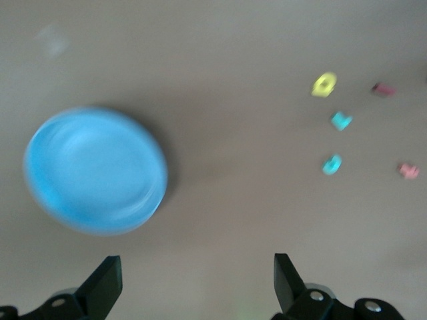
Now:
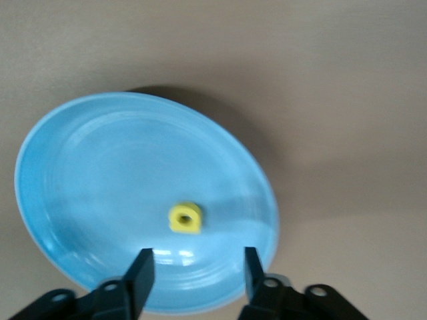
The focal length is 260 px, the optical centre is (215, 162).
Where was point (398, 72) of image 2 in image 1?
[198, 83]
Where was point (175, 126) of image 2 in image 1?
[105, 123]
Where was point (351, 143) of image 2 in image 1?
[191, 117]
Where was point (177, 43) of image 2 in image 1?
[98, 84]
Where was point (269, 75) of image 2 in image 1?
[143, 93]
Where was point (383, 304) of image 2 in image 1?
[242, 202]
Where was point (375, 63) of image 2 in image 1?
[187, 80]
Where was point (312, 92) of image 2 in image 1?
[165, 97]
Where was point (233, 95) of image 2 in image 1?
[130, 104]
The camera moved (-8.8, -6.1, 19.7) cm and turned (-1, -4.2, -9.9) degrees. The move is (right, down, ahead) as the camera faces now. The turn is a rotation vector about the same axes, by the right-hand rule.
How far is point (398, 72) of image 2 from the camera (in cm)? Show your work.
In image 1: (198, 83)
Lens distortion: small
Without the rotation = (198, 83) rotated by (1, 4.2, 9.9) degrees = (231, 78)
Shift in x = 231 - 398 = -167 px
Pixels from centre = 231 - 215 = 16 px
Depth = (focal length * move right - pixels from centre * move ahead) / shift = (260 * (-8.8) - 16 * 19.7) / (-167) = (-2288 - 315.2) / (-167) = -2603.2 / (-167) = 15.6 cm
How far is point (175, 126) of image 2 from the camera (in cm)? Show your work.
In image 1: (105, 123)
Lens distortion: small
Without the rotation = (105, 123) rotated by (1, 4.2, 9.9) degrees = (135, 103)
Shift in x = 135 - 175 = -40 px
Pixels from centre = 135 - 215 = -80 px
Depth = (focal length * move right - pixels from centre * move ahead) / shift = (260 * (-8.8) - (-80) * 19.7) / (-40) = (-2288 - (-1576)) / (-40) = -712 / (-40) = 17.8 cm
